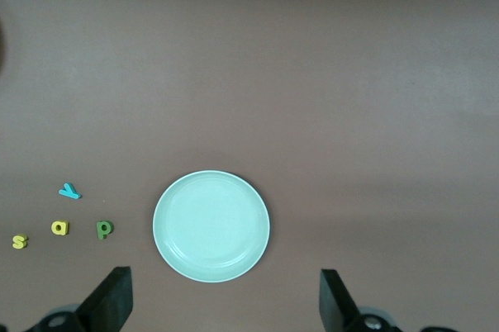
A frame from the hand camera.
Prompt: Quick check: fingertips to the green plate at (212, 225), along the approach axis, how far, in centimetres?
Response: 39.0 centimetres

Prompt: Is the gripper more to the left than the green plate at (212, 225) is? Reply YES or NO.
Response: NO

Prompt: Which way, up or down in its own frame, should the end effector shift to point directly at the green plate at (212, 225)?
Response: down

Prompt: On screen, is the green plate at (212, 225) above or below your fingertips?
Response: above

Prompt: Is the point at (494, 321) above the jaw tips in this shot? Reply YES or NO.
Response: NO

